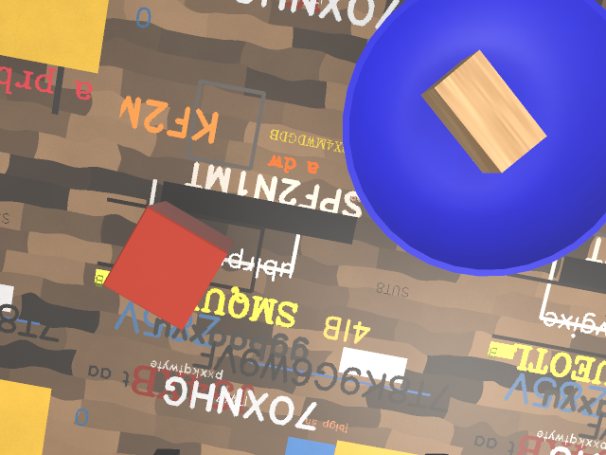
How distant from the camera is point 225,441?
0.264 m

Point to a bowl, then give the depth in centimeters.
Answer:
(438, 175), 25.3 centimeters

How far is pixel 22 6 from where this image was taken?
0.235 m

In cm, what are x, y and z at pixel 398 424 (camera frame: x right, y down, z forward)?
(4.9, 10.3, 26.9)

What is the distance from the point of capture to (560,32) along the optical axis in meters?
0.239

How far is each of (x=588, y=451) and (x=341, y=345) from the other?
14.2 centimetres

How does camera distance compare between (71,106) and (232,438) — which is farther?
(232,438)

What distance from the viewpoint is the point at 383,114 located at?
9.60 inches

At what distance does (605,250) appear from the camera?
26.6 cm

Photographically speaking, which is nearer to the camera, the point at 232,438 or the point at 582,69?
the point at 582,69

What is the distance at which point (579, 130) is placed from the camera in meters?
0.250

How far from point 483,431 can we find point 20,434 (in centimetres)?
24.2

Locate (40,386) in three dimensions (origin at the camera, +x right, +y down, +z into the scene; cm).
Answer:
(-13.6, 8.2, 25.5)

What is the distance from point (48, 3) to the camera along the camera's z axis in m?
0.236

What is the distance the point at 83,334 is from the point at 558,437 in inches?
9.93

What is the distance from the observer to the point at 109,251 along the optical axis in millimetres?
250

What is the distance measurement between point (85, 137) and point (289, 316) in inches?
5.31

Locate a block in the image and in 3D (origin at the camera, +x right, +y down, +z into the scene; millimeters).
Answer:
[168,263], at (-58, 15, 213)
